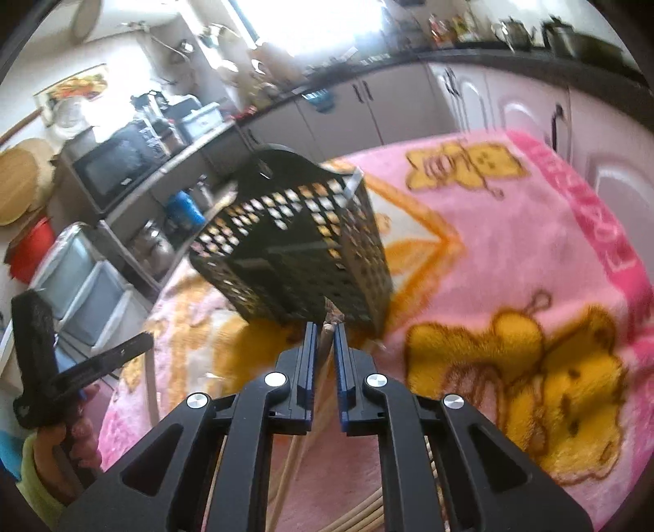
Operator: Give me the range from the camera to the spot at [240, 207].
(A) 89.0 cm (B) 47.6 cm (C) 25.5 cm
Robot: (C) 25.5 cm
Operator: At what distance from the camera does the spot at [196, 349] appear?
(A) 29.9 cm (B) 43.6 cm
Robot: (A) 29.9 cm
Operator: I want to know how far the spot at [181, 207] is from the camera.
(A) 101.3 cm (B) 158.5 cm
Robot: (A) 101.3 cm
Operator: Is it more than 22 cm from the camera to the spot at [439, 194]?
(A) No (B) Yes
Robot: (B) Yes
